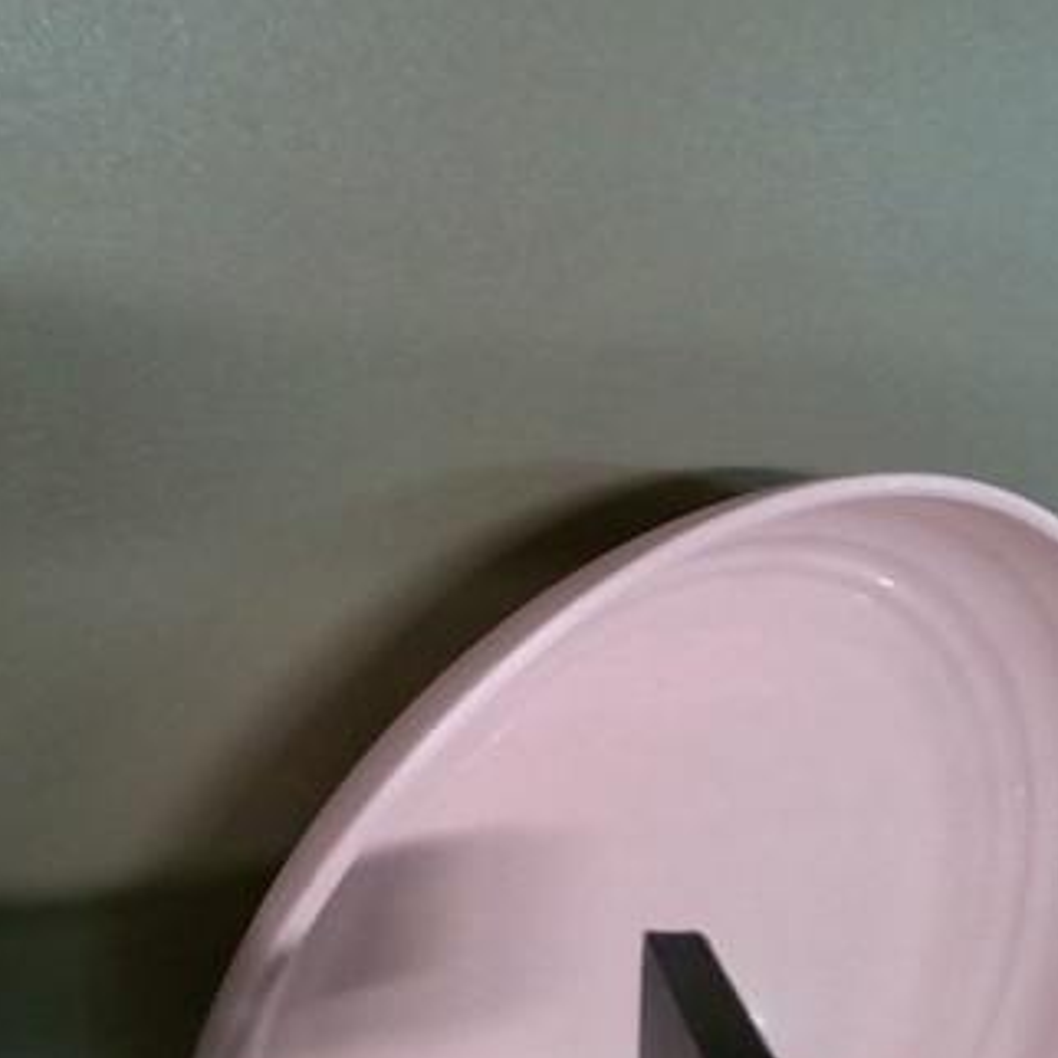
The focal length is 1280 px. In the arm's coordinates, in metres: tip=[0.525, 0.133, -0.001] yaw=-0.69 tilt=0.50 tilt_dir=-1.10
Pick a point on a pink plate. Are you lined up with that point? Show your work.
Pink plate: pixel (842, 727)
Going straight down, the gripper lands at: (245, 923)
Error right in the image: about 0.107 m
Error up in the image: about 0.005 m
Image right, in the arm's axes = (cos(yaw), sin(yaw)) = (cos(-0.69), sin(-0.69)) = (0.771, -0.637)
Image up, in the arm's axes = (-sin(yaw), cos(yaw)) = (0.637, 0.771)
Move = error right * image right + error up * image up = 0.107 * (0.771, -0.637) + 0.005 * (0.637, 0.771) = (0.086, -0.064) m
Goal = tip + move = (0.525, 0.133) + (0.086, -0.064) = (0.611, 0.069) m
Distance to move = sqrt(0.086^2 + (-0.064)^2) = 0.107 m
Lined up (within 0.02 m)? 0.107 >= 0.02, so no
